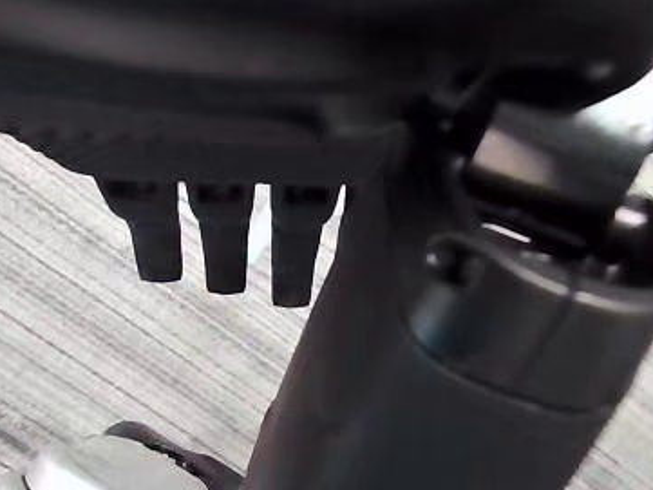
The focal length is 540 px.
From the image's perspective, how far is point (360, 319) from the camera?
0.064 meters

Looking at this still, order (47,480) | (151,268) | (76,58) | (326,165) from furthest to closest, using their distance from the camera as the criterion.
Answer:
1. (47,480)
2. (151,268)
3. (326,165)
4. (76,58)

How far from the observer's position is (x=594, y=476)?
0.701 meters

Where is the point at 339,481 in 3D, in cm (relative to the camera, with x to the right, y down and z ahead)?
(0.2, 3.3, 7.0)

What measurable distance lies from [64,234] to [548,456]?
0.616m

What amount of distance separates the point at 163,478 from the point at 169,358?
313mm

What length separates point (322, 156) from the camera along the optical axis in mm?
71

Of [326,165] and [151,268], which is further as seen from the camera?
[151,268]

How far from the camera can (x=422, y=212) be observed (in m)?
0.059

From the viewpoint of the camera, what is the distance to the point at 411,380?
0.200ft

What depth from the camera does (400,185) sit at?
0.064 metres

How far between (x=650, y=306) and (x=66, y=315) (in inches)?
23.73

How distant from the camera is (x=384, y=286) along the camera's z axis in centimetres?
6.1

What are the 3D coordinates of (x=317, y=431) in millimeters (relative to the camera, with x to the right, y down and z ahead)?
(-1, 27, 73)

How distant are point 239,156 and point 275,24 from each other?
0.030 meters

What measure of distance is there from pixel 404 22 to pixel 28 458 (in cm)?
60.6

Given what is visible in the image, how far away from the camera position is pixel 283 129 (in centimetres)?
6.4

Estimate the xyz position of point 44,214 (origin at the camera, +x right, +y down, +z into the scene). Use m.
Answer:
(-0.313, -0.034, 0.587)

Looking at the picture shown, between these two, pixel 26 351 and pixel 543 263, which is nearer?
pixel 543 263

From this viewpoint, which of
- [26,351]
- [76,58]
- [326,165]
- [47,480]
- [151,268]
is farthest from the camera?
[26,351]

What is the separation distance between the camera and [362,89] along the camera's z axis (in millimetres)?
55

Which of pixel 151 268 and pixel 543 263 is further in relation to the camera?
pixel 151 268

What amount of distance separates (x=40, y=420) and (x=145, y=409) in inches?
4.24
